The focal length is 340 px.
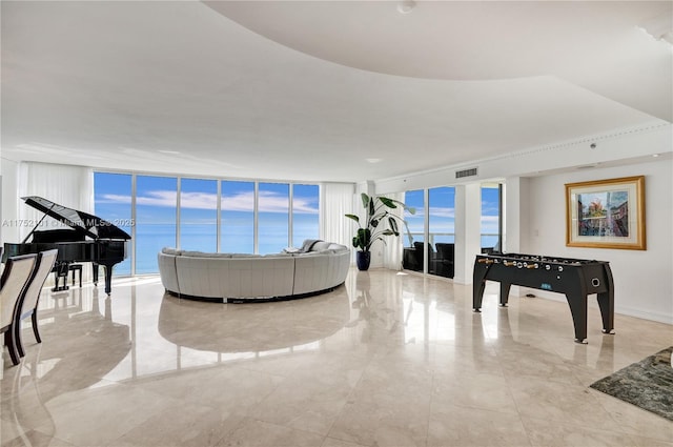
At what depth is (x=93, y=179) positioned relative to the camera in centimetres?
770

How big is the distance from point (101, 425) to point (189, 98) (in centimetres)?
282

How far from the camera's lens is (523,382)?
274cm

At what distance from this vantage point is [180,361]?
3.13 metres

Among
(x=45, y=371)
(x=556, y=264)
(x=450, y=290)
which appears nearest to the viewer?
(x=45, y=371)

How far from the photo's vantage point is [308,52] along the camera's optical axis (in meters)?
2.00

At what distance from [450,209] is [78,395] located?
743 cm

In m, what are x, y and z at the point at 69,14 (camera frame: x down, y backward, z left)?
(-1.24, -2.00, 1.58)

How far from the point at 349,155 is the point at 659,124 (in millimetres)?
4229

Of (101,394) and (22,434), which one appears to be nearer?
(22,434)

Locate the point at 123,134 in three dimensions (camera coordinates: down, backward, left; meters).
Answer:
(-1.26, -4.74, 2.99)

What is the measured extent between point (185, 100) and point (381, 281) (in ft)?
18.1

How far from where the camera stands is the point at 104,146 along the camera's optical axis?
550 cm

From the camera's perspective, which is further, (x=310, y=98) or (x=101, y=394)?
(x=310, y=98)

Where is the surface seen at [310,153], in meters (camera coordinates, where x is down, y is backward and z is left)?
(-1.26, -6.04, 0.46)

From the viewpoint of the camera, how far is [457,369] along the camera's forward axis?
2.97m

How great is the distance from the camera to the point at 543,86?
3074 millimetres

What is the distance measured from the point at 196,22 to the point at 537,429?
330cm

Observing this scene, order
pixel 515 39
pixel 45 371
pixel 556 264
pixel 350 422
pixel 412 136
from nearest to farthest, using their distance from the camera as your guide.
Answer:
1. pixel 515 39
2. pixel 350 422
3. pixel 45 371
4. pixel 556 264
5. pixel 412 136

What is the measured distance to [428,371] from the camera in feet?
9.59

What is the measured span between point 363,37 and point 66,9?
1738 mm

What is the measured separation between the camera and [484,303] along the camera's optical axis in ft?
17.9

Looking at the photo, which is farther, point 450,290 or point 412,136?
point 450,290
